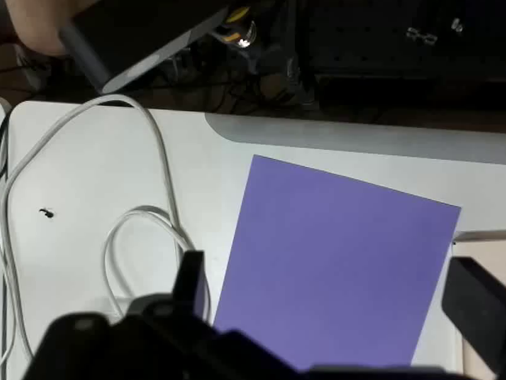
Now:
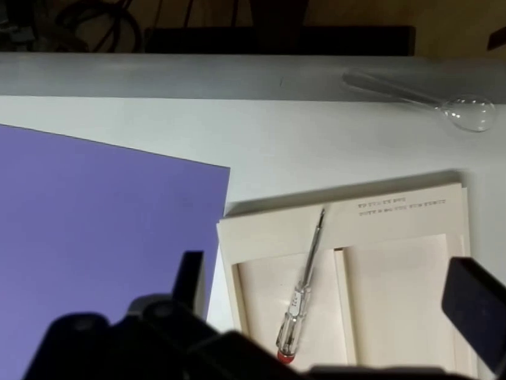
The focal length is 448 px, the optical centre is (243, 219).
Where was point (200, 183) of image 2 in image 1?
[437, 217]
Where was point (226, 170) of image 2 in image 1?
[458, 208]
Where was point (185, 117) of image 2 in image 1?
[433, 171]
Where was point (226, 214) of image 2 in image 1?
[454, 239]
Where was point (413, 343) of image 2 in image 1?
out of view
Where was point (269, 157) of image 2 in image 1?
[492, 203]
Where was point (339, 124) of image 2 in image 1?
out of view
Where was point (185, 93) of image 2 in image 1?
[435, 155]
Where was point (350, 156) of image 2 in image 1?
out of view
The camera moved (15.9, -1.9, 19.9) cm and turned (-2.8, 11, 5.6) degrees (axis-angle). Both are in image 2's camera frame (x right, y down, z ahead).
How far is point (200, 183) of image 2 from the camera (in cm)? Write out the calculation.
In image 1: (437, 217)
Lens distortion: small
Corrected for the turn = (437, 217) rotated by (2.8, -11, -5.6) degrees = (340, 182)
Disparity in x = 340 - 200 = 140 px
Pixels from centre = 340 - 243 = 97 px
Depth = (focal length × move right - pixels from centre × move ahead) / disparity = (448 × 15.9 - 97 × 19.9) / 140 = (7123.2 - 1930.3) / 140 = 5192.9 / 140 = 37.1 cm
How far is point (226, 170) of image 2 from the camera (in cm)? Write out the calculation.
In image 1: (458, 208)
Lens distortion: small
Corrected for the turn = (458, 208) rotated by (2.8, -11, -5.6) degrees = (358, 172)
Disparity in x = 358 - 226 = 132 px
Pixels from centre = 358 - 243 = 115 px
Depth = (focal length × move right - pixels from centre × move ahead) / disparity = (448 × 15.9 - 115 × 19.9) / 132 = (7123.2 - 2288.5) / 132 = 4834.7 / 132 = 36.6 cm
